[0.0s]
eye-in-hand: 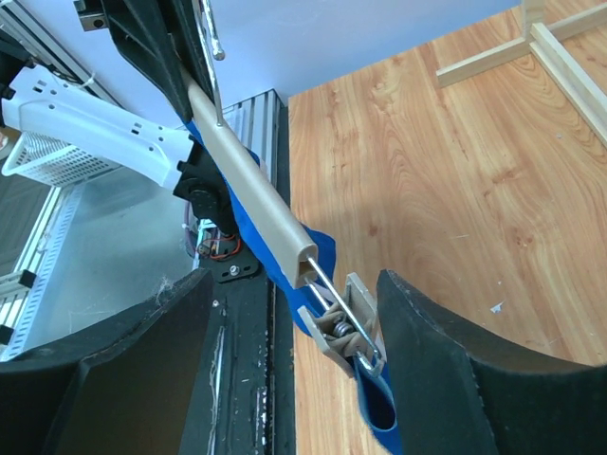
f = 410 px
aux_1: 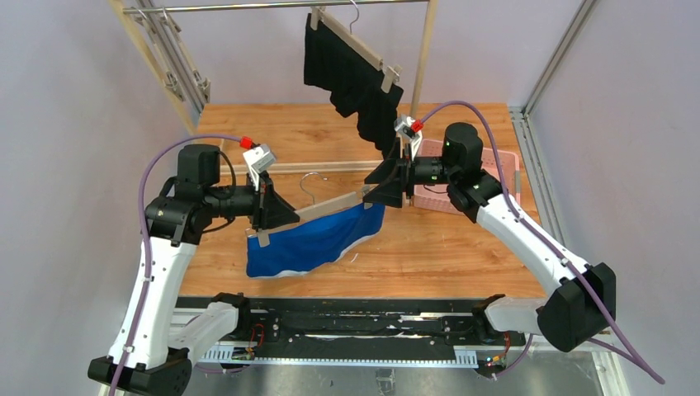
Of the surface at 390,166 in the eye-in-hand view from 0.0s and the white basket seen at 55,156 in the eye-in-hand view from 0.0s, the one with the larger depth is the white basket seen at 55,156 in the eye-in-hand view from 0.0s.
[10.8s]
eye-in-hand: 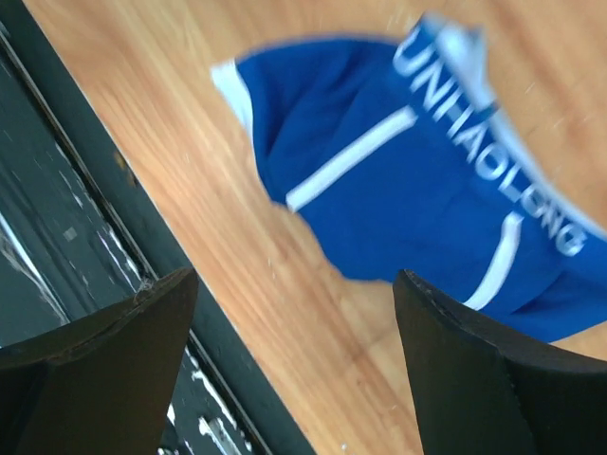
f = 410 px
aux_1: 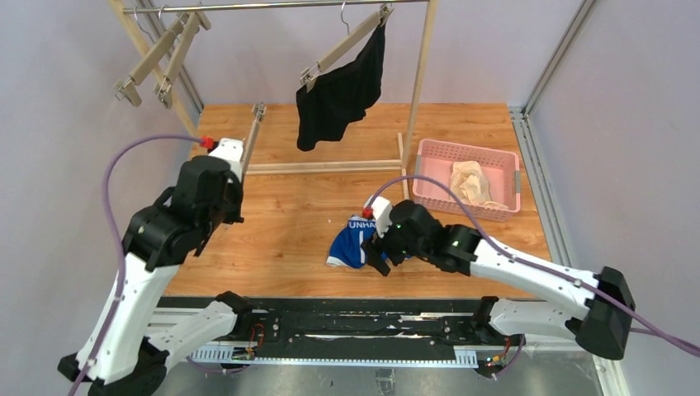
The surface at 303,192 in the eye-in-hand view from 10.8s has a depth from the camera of 22.6 cm.
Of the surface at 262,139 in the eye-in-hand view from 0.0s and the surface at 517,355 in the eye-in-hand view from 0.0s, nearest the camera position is the surface at 517,355 in the eye-in-hand view from 0.0s.
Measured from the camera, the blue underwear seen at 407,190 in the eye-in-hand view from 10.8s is 22.4 cm away.
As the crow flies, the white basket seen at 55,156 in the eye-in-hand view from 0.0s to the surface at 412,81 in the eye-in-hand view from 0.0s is 70.7 cm.
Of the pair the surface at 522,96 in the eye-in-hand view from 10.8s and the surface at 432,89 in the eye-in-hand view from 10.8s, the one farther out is the surface at 522,96 in the eye-in-hand view from 10.8s.
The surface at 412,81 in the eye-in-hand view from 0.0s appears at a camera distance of 64.0 cm.
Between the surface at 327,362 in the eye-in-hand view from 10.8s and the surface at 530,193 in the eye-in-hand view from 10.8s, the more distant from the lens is the surface at 327,362 in the eye-in-hand view from 10.8s.
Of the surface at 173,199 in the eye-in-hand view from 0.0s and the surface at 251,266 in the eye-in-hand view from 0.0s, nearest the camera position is the surface at 251,266 in the eye-in-hand view from 0.0s.
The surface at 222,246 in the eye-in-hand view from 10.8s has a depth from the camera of 28.2 cm.
